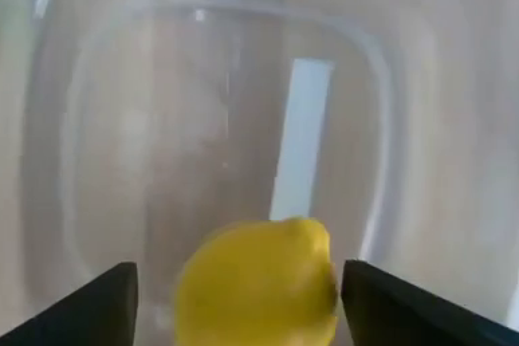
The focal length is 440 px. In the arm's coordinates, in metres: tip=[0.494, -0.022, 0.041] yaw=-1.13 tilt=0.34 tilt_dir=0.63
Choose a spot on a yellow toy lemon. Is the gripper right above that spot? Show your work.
Yellow toy lemon: at (256, 295)
Where the gripper would land: (246, 280)
Gap right in the image ≈ 0.003 m
Gap up in the image ≈ -0.004 m
Image right, in the arm's axes = (cos(yaw), sin(yaw)) = (cos(-1.13), sin(-1.13)) = (0.427, -0.904)
Image up, in the arm's axes = (-sin(yaw), cos(yaw)) = (0.904, 0.427)
Move = gap right · image right + gap up · image up = 0.003 · (0.427, -0.904) + (-0.004) · (0.904, 0.427) = (-0.002, -0.004) m
Target = tip + move = (0.494, -0.022) + (-0.002, -0.004) = (0.492, -0.026) m
Distance to move = √((-0.002)² + (-0.004)²) = 0.004 m
Lined up (within 0.02 m)? 0.004 < 0.02, so yes
